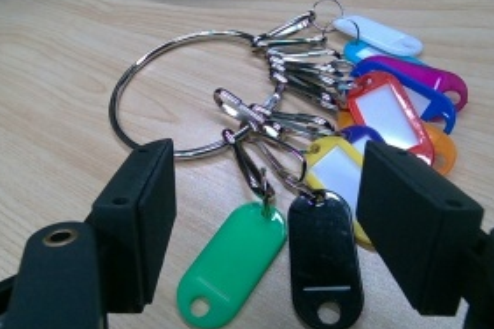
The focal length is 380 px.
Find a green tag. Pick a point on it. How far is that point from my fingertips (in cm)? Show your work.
Where the fingertips would meet: pixel (265, 185), depth: about 11.2 cm
Green tag: pixel (221, 277), depth: about 12.2 cm
Ahead = object depth - fingertip depth = 12.2 - 11.2 = 1.0 cm
Right of the fingertips: about -1.3 cm
Down from the fingertips: about 3.1 cm
Distance = sqrt(ahead^2 + right^2 + down^2) = sqrt(1.0^2 + (-1.3)^2 + 3.1^2) = 3.5 cm
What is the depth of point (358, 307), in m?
0.112
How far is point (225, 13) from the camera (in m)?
0.227
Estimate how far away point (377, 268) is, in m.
0.123
